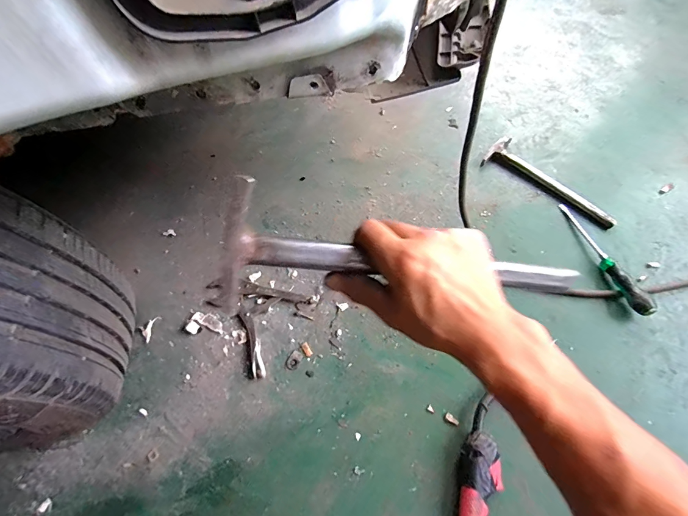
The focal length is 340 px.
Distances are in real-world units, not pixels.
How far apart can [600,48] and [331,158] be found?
0.897 metres

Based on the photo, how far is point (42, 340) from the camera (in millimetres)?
324

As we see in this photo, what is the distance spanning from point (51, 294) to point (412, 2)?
40.6cm

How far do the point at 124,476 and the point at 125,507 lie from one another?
0.046 m

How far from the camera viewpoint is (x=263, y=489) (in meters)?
0.542

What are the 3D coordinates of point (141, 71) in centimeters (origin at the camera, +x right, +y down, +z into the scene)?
(-8.4, -7.8, 14.2)

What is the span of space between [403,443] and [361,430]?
70mm

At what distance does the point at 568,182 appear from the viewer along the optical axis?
79.7 cm

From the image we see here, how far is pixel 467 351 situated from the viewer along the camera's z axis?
22.8 cm

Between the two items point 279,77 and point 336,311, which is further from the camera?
point 336,311

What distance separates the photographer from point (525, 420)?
0.213 meters

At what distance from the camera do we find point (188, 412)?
60.3 cm

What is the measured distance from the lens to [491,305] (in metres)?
0.235

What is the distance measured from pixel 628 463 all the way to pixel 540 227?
63.5cm

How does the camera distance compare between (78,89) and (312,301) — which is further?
(312,301)

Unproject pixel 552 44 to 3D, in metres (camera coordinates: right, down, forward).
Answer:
(0.633, -0.646, 1.035)

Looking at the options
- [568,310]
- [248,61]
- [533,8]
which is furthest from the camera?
[533,8]

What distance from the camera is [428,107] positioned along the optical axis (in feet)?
3.020

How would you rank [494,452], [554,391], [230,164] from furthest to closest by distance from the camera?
[230,164] > [494,452] > [554,391]

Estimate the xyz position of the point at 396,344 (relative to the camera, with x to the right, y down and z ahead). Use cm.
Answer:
(9.6, 16.1, 63.1)

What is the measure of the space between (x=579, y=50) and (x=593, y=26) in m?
0.135

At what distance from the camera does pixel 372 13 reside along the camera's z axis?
17.9 centimetres

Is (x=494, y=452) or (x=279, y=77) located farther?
(x=494, y=452)
